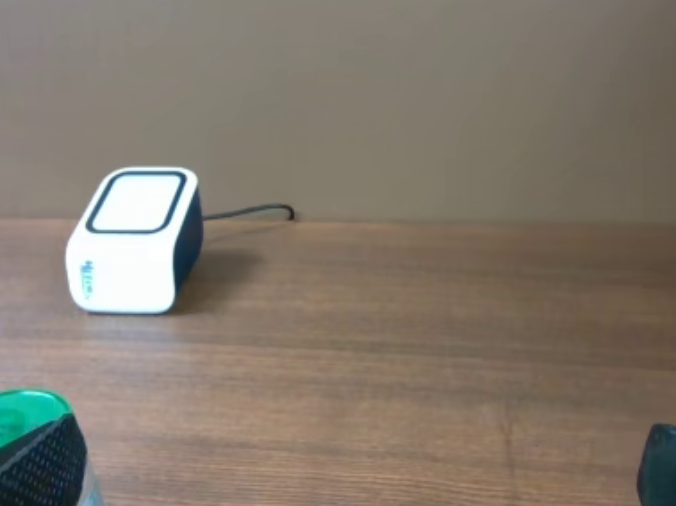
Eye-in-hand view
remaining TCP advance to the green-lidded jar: 12.5 cm
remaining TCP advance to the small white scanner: 35.0 cm
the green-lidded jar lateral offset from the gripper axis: 15.6 cm to the left
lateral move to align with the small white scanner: 18.5 cm to the left
